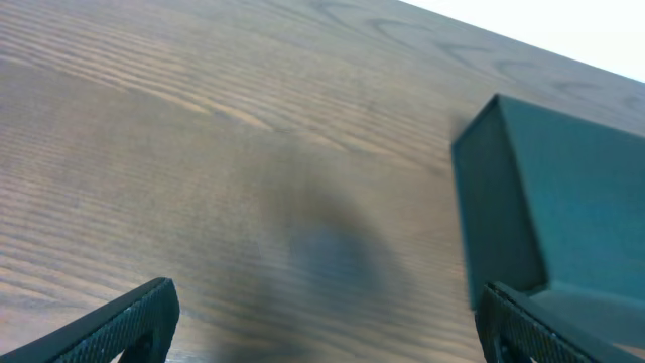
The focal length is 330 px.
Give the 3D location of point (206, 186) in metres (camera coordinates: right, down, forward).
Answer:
(-0.098, 0.003, 0.270)

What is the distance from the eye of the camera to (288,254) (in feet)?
0.837

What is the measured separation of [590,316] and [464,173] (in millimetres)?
151

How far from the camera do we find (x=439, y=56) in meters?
0.467

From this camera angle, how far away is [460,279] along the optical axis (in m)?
0.279

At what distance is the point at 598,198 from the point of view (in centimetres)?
25.2

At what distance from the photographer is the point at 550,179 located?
25.1 centimetres

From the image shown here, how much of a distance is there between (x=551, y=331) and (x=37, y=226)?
0.954 ft

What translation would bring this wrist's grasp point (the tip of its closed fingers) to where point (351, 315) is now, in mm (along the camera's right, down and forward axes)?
(20, 65, 147)

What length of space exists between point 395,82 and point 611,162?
0.760ft

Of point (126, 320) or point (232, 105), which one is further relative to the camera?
point (232, 105)

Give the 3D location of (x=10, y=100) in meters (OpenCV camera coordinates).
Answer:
(-0.261, -0.068, 0.269)

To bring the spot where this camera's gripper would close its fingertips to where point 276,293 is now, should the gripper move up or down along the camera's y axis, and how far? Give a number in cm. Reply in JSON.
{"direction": "down", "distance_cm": 4.8}

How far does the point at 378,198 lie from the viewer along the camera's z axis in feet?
1.002

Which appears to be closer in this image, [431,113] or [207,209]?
[207,209]

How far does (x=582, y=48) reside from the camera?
577mm

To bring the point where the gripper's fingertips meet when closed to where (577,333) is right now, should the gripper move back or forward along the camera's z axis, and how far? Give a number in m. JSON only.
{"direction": "back", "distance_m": 0.032}

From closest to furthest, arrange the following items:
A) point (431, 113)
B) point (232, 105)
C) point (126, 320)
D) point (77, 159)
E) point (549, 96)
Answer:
point (126, 320) < point (77, 159) < point (232, 105) < point (431, 113) < point (549, 96)

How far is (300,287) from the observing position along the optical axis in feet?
0.800

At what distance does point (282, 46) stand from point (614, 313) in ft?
1.281

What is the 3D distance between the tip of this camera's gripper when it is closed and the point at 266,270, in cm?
15.9

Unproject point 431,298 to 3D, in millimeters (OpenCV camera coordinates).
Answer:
(86, 95, 264)

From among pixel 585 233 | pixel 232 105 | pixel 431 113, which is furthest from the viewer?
pixel 431 113

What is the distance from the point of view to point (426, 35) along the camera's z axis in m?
0.491

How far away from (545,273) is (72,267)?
307 mm

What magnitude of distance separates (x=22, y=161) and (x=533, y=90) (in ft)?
1.972
